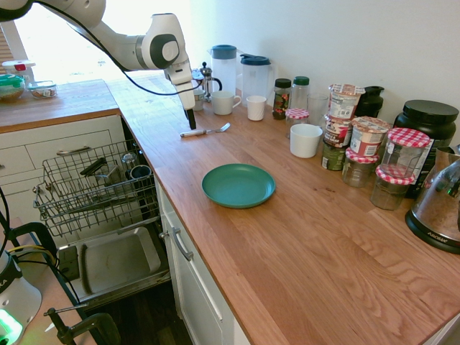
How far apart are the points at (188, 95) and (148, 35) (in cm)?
18.9
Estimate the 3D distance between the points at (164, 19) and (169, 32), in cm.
3.5
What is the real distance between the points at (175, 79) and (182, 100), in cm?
6.5
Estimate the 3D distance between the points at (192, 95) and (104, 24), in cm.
28.3
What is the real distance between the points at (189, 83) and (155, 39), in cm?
15.2
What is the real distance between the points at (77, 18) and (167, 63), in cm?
24.7
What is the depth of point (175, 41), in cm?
76.1
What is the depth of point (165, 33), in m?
0.74
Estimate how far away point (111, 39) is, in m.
0.72
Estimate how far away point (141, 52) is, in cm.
72.5
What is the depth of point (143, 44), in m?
0.72
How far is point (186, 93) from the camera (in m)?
0.82
